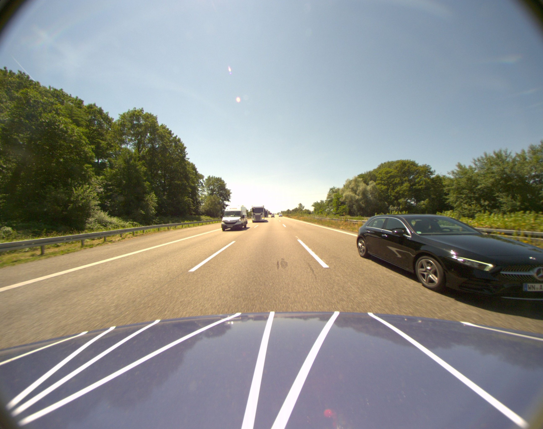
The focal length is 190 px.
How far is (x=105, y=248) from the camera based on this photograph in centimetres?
1060

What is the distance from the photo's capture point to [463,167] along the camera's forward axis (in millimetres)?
32978

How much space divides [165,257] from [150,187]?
3767 centimetres

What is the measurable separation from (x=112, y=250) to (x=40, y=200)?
2790cm

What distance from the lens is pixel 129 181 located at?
34931 millimetres

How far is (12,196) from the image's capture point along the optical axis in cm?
2160

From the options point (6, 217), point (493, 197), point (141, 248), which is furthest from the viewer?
point (493, 197)

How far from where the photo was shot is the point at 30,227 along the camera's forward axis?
18367 millimetres

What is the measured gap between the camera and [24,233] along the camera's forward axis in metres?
17.6

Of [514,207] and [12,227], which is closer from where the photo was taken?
[12,227]

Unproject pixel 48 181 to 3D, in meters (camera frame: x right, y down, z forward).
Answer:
(-28.32, -4.42, 24.09)

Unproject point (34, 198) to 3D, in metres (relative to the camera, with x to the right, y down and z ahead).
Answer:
(-29.12, -2.26, 23.35)

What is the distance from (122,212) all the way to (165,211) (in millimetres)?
10516

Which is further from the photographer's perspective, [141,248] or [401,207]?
[401,207]

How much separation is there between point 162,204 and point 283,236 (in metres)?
41.0

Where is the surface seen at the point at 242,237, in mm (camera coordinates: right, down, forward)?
(-2252, 1517, 14111)

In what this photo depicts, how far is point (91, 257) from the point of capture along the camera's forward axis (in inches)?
329

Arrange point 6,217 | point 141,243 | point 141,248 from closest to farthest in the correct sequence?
point 141,248
point 141,243
point 6,217

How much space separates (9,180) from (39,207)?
26.6 feet

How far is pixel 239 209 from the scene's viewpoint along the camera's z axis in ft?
66.4

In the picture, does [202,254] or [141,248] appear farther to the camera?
[141,248]

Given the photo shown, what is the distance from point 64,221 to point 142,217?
12.4m

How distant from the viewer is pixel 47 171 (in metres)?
23.9
